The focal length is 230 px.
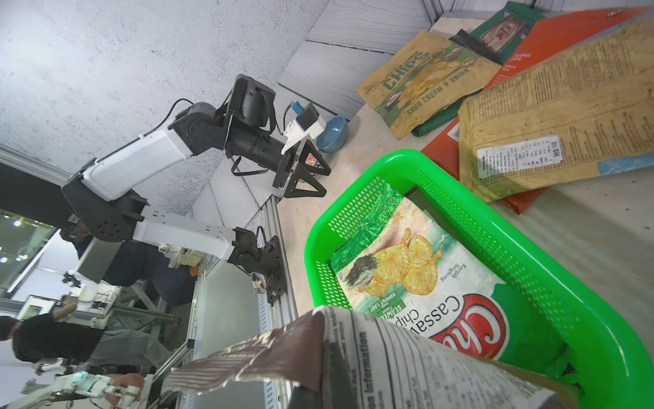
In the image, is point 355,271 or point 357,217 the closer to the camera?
point 355,271

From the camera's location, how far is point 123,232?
43.6 centimetres

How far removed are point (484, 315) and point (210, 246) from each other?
0.525 meters

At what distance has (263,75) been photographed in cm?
63.8

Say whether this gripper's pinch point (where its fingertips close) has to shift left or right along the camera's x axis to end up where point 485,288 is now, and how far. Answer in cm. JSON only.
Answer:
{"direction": "right", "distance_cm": 18.6}

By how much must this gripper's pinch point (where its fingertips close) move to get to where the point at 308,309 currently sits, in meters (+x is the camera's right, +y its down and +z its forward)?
(-0.032, 0.140, 0.415)

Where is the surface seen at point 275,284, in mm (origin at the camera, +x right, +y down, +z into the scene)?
(-126, 166, 611)

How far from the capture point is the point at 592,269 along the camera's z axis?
24.7 centimetres

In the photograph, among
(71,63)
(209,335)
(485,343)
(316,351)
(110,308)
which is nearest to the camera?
(316,351)

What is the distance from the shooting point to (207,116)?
376 mm

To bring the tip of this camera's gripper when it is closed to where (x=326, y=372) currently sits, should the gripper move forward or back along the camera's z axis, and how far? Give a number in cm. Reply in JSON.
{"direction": "back", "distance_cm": 3.0}

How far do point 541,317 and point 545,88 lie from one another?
0.294 meters

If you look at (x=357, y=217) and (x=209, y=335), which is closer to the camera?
(x=357, y=217)

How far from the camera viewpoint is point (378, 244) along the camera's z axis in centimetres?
39.6

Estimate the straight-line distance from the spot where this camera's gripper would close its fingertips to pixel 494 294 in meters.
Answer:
0.250

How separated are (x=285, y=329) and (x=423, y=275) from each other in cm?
28.9

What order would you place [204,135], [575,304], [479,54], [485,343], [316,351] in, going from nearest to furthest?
1. [316,351]
2. [575,304]
3. [485,343]
4. [204,135]
5. [479,54]

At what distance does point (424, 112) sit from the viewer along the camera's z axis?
46.0 cm

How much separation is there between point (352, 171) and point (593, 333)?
0.497 meters

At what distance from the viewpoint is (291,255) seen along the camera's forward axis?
0.638 meters

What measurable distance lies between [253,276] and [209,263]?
45.6cm

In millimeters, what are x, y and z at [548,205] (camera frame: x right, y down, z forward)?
(292, -15, 295)

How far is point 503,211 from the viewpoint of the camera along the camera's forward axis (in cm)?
32.7

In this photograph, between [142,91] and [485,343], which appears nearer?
[485,343]

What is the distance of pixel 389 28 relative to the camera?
0.640m

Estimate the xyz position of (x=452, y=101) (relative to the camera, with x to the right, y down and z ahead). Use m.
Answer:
(0.247, -0.206, 0.433)

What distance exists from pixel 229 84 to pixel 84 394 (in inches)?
36.29
